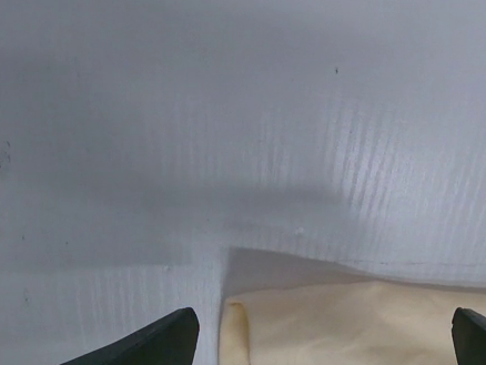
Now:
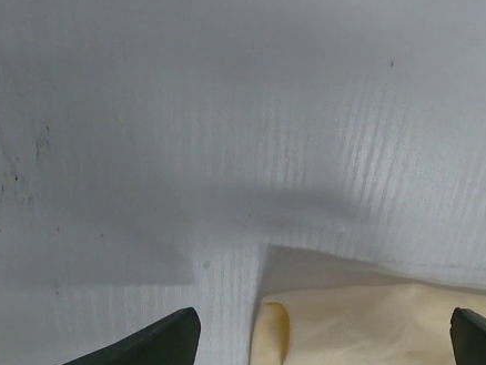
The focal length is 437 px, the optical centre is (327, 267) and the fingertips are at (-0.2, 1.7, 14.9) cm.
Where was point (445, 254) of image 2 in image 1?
[406, 252]
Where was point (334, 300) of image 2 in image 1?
[295, 299]
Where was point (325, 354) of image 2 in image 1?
[289, 352]
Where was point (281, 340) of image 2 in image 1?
[245, 339]
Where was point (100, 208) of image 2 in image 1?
[63, 216]
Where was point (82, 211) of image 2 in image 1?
[46, 220]
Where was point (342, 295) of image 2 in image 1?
[302, 294]
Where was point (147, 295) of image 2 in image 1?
[113, 299]
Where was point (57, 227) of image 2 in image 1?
[22, 236]
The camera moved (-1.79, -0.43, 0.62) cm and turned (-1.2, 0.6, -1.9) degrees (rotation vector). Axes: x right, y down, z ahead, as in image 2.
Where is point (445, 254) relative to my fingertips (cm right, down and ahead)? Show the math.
Match in image 1: (406, 252)
Lens distortion: small
Without the rotation = (406, 252) rotated by (1.2, -0.6, 1.9) degrees = (402, 245)
Parallax in x = 402 − 445 = -43 px
Pixels from centre = 402 − 327 = 75 px
Depth = (focal length × move right − pixels from centre × move ahead) / parallax = (437 × (-1.79) − 75 × 0.62) / (-43) = (-782.23 − 46.5) / (-43) = -828.73 / (-43) = 19.3 cm
Right of the camera = (x − centre x) × depth / focal length = (445 − 327) × 19.3 / 437 = 5.2 cm
Down from the camera = (y − centre y) × depth / focal length = (254 − 267) × 19.3 / 437 = -0.6 cm
From the fingertips = (right, down, depth) − fingertips = (5.2, -0.6, 19.3) − (-0.2, 1.7, 14.9) = (5.4, -2.3, 4.4) cm
If I closed now, would that point be between the fingertips? no
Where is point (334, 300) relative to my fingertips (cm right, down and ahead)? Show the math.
Match in image 1: (295, 299)
Lens distortion: small
Without the rotation = (295, 299) rotated by (1.2, -0.6, 1.9) degrees = (290, 289)
Parallax in x = 290 − 334 = -44 px
Pixels from centre = 290 − 327 = -37 px
Depth = (focal length × move right − pixels from centre × move ahead) / parallax = (437 × (-1.79) − (-37) × 0.62) / (-44) = (-782.23 − (-22.94)) / (-44) = -759.29 / (-44) = 17.3 cm
Right of the camera = (x − centre x) × depth / focal length = (334 − 327) × 17.3 / 437 = 0.3 cm
Down from the camera = (y − centre y) × depth / focal length = (300 − 267) × 17.3 / 437 = 1.3 cm
From the fingertips = (right, down, depth) − fingertips = (0.3, 1.3, 17.3) − (-0.2, 1.7, 14.9) = (0.5, -0.4, 2.4) cm
If I closed now, would that point be between the fingertips? no
